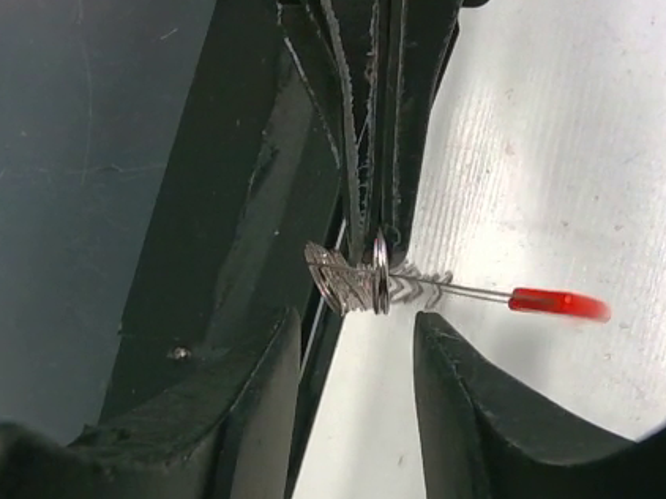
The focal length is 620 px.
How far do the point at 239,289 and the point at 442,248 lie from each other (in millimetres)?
134

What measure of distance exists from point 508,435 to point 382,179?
7.1 centimetres

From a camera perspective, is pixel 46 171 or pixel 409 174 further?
pixel 46 171

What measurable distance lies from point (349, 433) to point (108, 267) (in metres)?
0.21

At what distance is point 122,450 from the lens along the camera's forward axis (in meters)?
0.07

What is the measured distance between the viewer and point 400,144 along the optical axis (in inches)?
5.13

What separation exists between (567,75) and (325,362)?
0.21m

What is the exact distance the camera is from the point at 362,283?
148mm

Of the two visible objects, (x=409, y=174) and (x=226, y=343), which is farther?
(x=226, y=343)

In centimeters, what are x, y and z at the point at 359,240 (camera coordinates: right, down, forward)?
(0.6, -0.2, 14.1)

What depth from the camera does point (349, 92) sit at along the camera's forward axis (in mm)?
126

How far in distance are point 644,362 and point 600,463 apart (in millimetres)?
298

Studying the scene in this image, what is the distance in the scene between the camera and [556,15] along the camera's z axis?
34.3cm

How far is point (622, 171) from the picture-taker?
318 millimetres

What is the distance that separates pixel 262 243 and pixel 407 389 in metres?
0.13

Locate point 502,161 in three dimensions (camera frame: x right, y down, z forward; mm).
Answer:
(96, -49, 345)

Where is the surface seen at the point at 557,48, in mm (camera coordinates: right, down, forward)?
(126, -113, 340)

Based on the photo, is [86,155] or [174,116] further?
[86,155]

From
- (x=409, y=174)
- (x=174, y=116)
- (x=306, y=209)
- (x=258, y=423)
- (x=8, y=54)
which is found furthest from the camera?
(x=8, y=54)

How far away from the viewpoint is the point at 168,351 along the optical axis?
415 millimetres

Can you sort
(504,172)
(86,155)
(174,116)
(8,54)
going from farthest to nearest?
1. (8,54)
2. (86,155)
3. (174,116)
4. (504,172)

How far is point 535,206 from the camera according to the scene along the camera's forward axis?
0.33 m

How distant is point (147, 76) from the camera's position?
0.46 m
